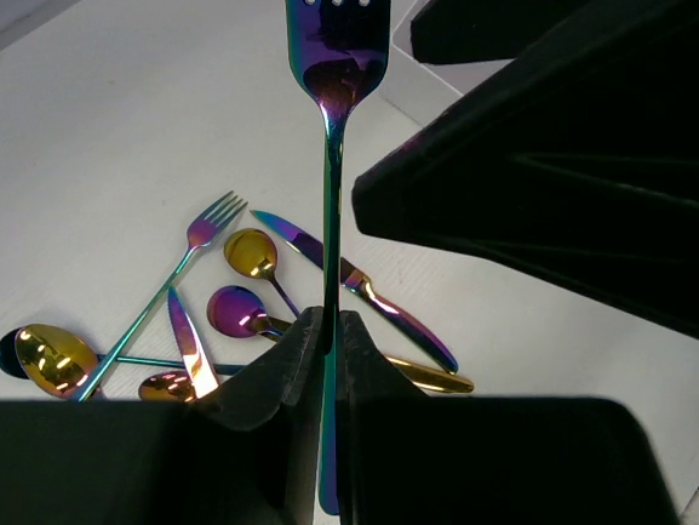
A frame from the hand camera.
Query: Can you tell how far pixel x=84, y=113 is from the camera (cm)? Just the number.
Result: 41.7
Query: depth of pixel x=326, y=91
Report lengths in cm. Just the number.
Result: 11.2
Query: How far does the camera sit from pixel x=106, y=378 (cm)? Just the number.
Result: 35.8
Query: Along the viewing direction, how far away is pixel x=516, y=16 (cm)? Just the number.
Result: 13.2
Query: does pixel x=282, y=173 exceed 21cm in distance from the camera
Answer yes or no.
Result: yes
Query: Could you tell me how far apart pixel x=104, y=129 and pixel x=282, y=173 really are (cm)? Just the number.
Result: 16.2
